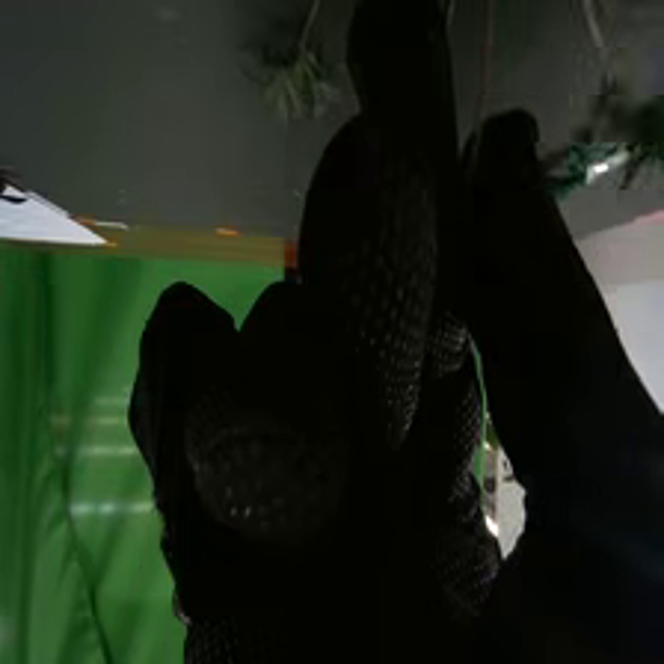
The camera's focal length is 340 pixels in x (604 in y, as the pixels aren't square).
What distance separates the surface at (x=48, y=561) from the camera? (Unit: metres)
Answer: I'd estimate 1.126 m.
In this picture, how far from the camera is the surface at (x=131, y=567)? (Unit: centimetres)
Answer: About 119.4 cm.
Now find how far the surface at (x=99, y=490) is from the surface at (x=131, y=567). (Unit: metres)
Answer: Close to 0.192 m.
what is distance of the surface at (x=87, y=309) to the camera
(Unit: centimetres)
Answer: Close to 115.7 cm.
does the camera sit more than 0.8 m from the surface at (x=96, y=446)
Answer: Yes
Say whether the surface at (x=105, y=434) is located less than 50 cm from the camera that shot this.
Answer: No
